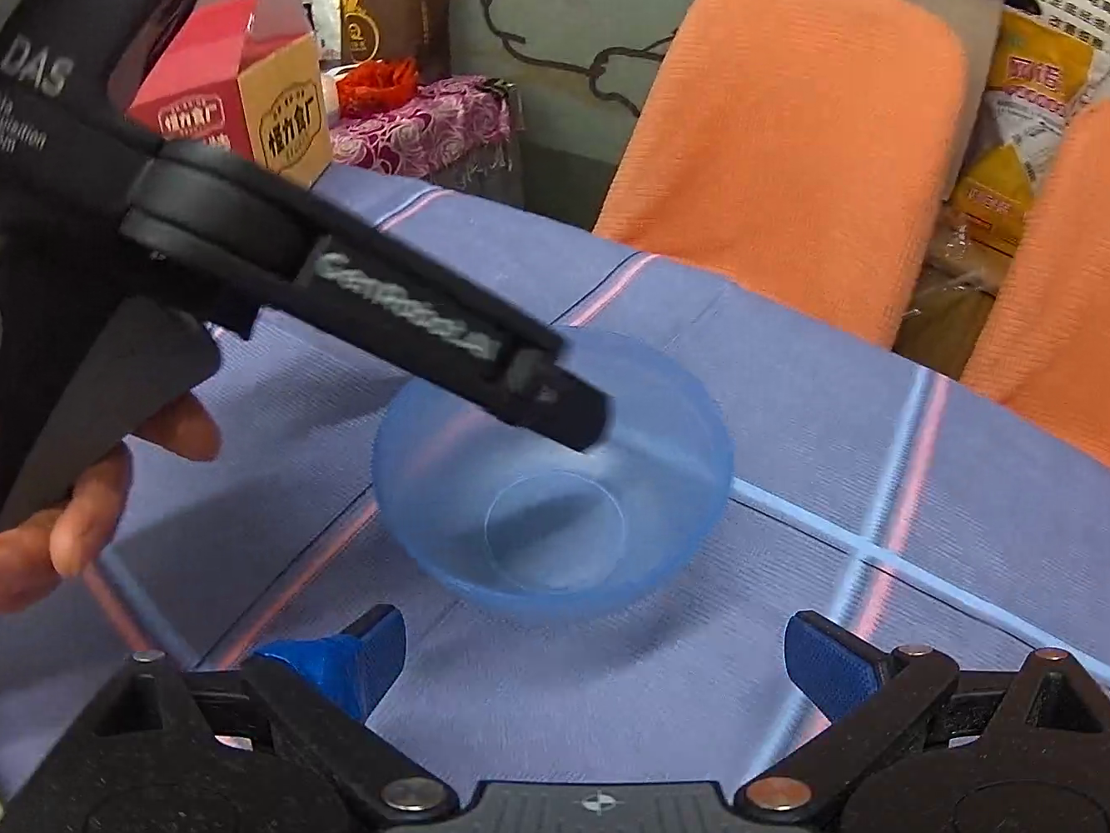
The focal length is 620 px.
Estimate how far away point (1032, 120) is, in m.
0.666
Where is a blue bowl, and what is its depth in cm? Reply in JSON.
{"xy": [535, 529], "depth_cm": 20.2}
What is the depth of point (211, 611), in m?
0.174
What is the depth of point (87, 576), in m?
0.175
